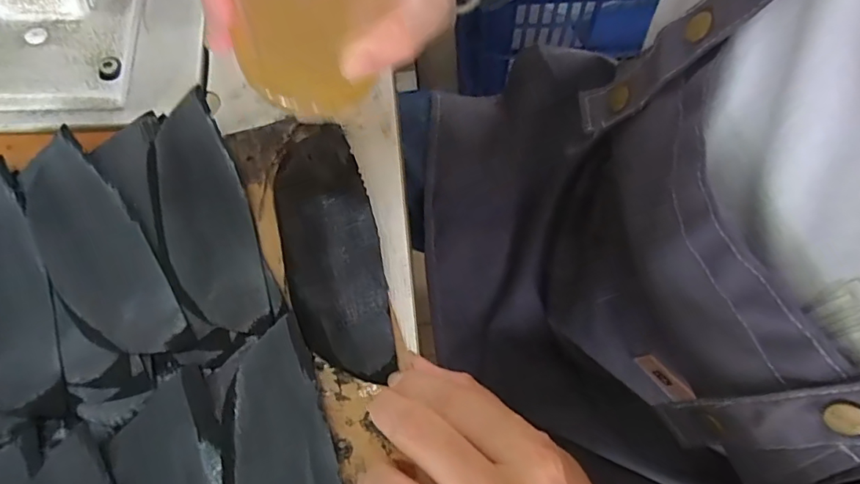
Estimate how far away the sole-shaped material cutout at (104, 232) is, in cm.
25.5
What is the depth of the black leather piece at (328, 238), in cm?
25.9
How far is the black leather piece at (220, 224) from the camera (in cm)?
26.5
